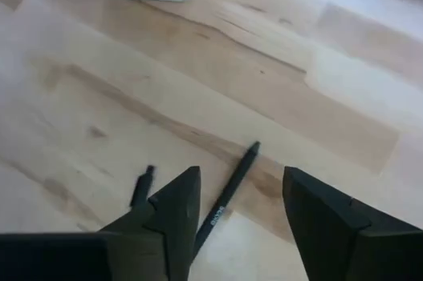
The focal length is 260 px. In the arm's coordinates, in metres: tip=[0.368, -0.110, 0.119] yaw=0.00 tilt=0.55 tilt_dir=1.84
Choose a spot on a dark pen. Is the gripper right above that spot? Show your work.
Dark pen: pixel (227, 195)
Going straight down, the gripper lands at: (257, 179)
Error right in the image ≈ -0.026 m
Error up in the image ≈ -0.015 m
Image right, in the arm's axes = (cos(yaw), sin(yaw)) = (cos(0.00), sin(0.00)) = (1.000, 0.000)
Image up, in the arm's axes = (-sin(yaw), cos(yaw)) = (0.000, 1.000)
Move = error right × image right + error up × image up = -0.026 × (1.000, 0.000) + (-0.015) × (0.000, 1.000) = (-0.026, -0.015) m
Target = tip + move = (0.368, -0.110) + (-0.026, -0.015) = (0.342, -0.125) m
Distance to move = √((-0.026)² + (-0.015)²) = 0.030 m
Lined up (within 0.02 m)? 0.030 ≥ 0.02, so no
